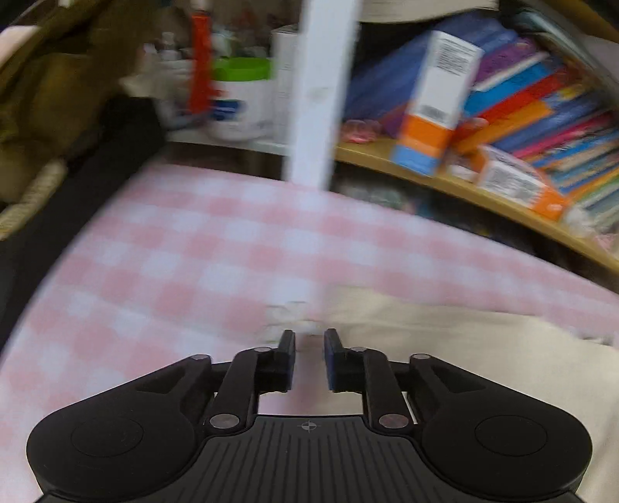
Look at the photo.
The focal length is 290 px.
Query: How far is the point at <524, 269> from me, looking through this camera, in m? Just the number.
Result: 0.262
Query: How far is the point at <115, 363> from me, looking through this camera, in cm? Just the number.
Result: 14.4
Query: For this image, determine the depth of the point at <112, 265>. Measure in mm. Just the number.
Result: 191
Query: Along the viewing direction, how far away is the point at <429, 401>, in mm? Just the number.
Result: 70
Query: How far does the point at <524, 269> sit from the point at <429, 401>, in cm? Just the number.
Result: 28.6
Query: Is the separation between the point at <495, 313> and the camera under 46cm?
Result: yes
